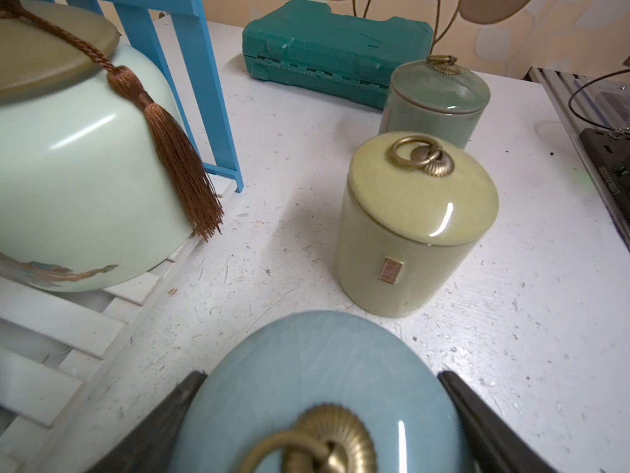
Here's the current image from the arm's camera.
Query: If an outpainting tool extended the scene outward past the yellow-green canister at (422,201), away from the brown tassel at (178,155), which border would grow, right or left?
Result: right
Query: Wedging a spacer between the yellow-green canister and the brown tassel, should it be placed just left or right of the yellow-green canister in the image?
Result: left
